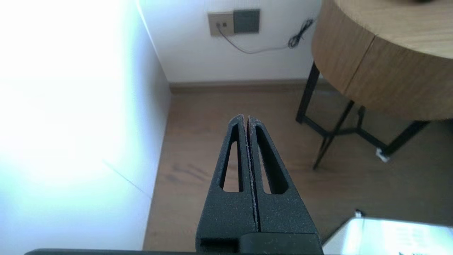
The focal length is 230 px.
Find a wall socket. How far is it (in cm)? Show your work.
Location: (217, 18)
Edge pixels: (209, 24), (233, 23)
Apparent size = sqrt((233 - 209)**2 + (24 - 23)**2) = 24 px
True size ~ 8.3 cm
Distance = focal length * true size / apparent size = 230 * 8.3 / 24 = 79.5 cm
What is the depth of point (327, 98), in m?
1.04
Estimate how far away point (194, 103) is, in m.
1.10
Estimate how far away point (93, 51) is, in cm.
48.9
